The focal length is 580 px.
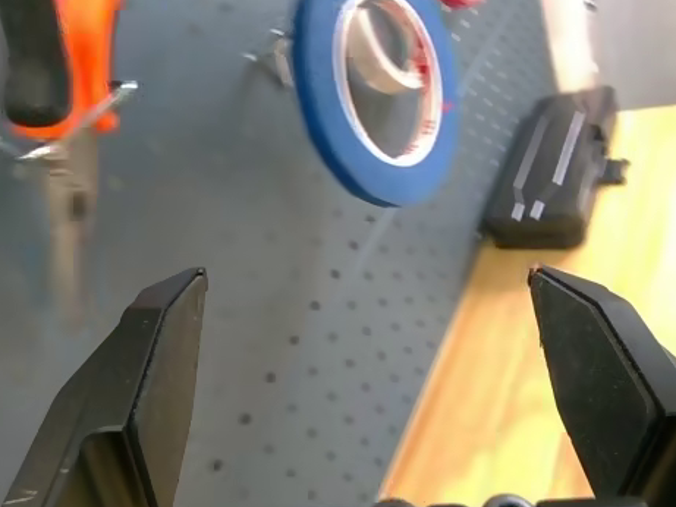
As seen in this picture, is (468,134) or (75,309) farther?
(468,134)

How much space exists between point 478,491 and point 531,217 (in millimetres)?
253

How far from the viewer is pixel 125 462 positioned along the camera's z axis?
8.2 cm

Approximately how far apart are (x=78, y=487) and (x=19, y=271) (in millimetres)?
148

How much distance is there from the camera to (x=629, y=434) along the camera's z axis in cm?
8.6

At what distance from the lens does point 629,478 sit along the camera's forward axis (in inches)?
3.41

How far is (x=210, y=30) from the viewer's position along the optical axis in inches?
10.49

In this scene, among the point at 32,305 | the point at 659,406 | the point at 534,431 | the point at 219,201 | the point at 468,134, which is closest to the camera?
the point at 659,406

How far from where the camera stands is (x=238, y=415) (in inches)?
10.97

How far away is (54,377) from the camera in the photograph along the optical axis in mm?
207

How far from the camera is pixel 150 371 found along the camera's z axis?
0.09m

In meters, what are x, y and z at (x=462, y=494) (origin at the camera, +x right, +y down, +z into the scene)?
(0.077, 0.150, 0.352)

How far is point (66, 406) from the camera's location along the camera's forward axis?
0.268ft

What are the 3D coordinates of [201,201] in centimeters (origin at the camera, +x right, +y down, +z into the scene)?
(-6.1, -2.3, 26.1)

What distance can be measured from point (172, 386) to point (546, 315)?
3.06 inches

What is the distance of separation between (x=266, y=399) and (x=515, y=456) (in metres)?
0.17

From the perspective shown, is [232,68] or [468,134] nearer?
[232,68]

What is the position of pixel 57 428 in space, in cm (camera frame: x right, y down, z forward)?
(-3.8, 2.4, 7.8)

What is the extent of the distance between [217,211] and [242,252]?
0.03 metres

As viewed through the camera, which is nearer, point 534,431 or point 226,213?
point 226,213

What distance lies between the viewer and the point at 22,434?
19.8 centimetres

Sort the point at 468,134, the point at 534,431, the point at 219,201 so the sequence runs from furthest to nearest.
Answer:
the point at 468,134
the point at 534,431
the point at 219,201

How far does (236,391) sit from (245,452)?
1.22 inches
